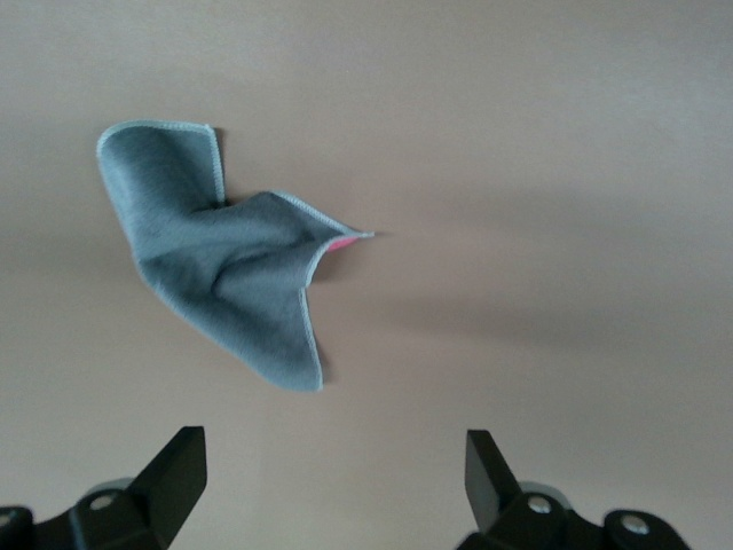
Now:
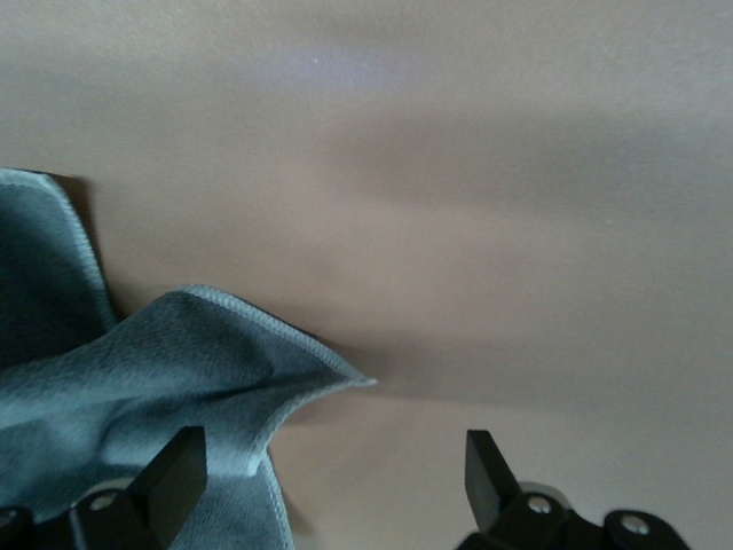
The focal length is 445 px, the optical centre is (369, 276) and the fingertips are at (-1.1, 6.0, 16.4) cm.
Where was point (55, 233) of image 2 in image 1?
[202, 158]
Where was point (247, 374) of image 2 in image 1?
[301, 239]
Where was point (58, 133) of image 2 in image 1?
[213, 104]
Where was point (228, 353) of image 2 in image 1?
[293, 225]
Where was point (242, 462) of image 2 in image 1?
[299, 276]
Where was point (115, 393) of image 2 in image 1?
[235, 237]
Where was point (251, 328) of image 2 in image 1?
[304, 216]
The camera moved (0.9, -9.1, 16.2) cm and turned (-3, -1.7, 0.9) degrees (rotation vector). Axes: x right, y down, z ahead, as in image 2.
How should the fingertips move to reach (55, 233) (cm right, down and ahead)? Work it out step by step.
Match in image 1: (202, 158)
Lens distortion: small
Corrected for the turn = (202, 158) rotated by (3, 1.7, -0.9) degrees = (212, 137)
Shift in x = 212 − 55 = 157 px
Pixels from centre = 212 − 369 = -157 px
Depth = (focal length × move right − pixels from centre × move ahead) / shift = (445 × 0.9 − (-157) × 16.2) / 157 = (400.5 − (-2543.4)) / 157 = 2943.9 / 157 = 18.8 cm
Right of the camera ≈ -13.5 cm
Down from the camera ≈ -1.9 cm
From the fingertips = (right, down, depth) − fingertips = (-13.5, -1.9, 18.8) − (-1.1, 6.0, 16.4) = (-12.4, -7.9, 2.4) cm
Between the fingers? no
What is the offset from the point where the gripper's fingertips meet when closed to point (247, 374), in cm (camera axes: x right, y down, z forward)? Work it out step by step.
Match in image 1: (301, 239)
Lens distortion: small
Corrected for the turn = (301, 239) rotated by (3, 1.7, -0.9) degrees = (313, 217)
Shift in y = 217 − 374 = -157 px
Pixels from centre = 217 − 276 = -59 px
Depth = (focal length × move down − pixels from centre × move ahead) / shift = (445 × (-9.1) − (-59) × 16.2) / (-157) = (-4049.5 − (-955.8)) / (-157) = -3093.7 / (-157) = 19.7 cm
Right of the camera = (x − centre x) × depth / focal length = (247 − 369) × 19.7 / 445 = -5.4 cm
Down from the camera = (y − centre y) × depth / focal length = (374 − 276) × 19.7 / 445 = 4.3 cm
From the fingertips = (right, down, depth) − fingertips = (-5.4, 4.3, 19.7) − (-1.1, 6.0, 16.4) = (-4.3, -1.7, 3.3) cm
Between the fingers? no
